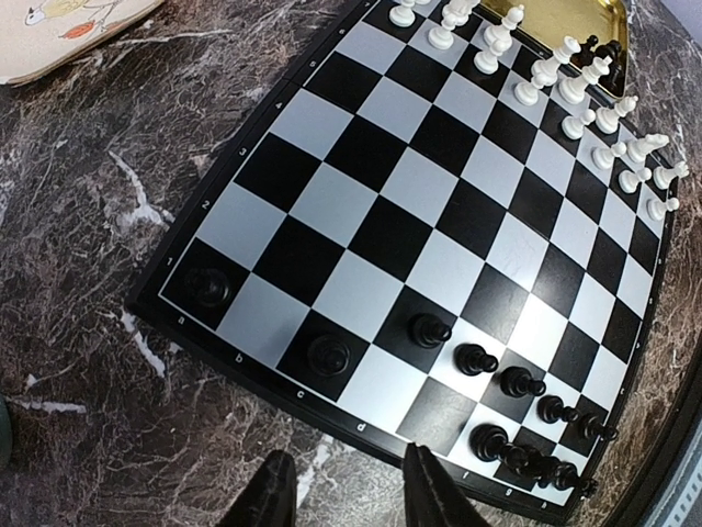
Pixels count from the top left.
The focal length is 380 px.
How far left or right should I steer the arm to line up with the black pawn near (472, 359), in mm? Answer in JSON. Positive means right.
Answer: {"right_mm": 57}
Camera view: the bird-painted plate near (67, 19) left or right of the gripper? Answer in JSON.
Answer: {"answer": "left"}
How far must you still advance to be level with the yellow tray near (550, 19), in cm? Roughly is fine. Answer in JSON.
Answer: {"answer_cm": 24}
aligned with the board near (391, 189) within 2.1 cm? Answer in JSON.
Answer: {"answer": false}
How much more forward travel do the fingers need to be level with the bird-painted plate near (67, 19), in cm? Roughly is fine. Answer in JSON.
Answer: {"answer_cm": 17}
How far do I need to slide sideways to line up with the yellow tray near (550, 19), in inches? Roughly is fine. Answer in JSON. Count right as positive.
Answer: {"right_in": 7}
